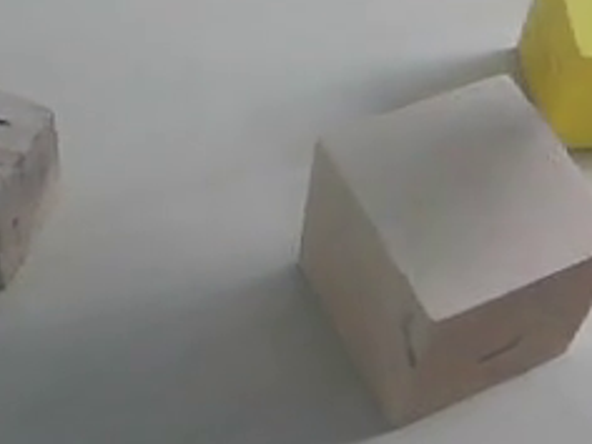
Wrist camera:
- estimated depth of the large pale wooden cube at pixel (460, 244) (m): 0.399
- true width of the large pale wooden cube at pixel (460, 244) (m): 0.106
